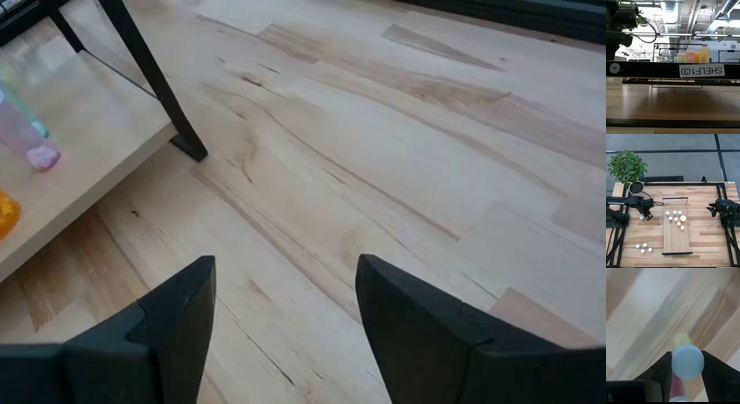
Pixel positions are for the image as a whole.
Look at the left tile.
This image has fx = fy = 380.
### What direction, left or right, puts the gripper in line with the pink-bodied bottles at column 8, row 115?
left

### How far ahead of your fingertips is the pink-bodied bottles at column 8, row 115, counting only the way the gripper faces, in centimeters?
15.8 centimeters

